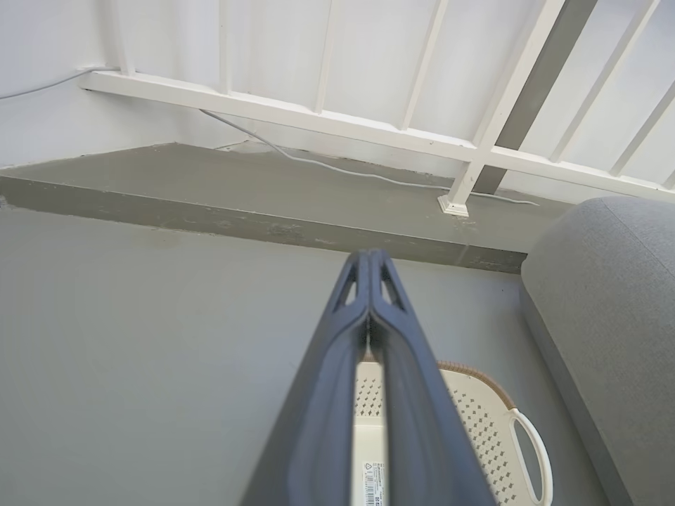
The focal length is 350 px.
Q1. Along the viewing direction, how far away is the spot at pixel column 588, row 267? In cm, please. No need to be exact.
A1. 52 centimetres

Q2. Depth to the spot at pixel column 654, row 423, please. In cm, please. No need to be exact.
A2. 39 centimetres

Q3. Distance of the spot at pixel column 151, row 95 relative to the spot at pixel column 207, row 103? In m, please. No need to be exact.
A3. 0.11 metres

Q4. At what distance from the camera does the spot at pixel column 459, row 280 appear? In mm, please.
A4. 798 millimetres

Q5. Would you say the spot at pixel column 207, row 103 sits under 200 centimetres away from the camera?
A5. yes

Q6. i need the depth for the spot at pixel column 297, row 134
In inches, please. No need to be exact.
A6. 39 inches

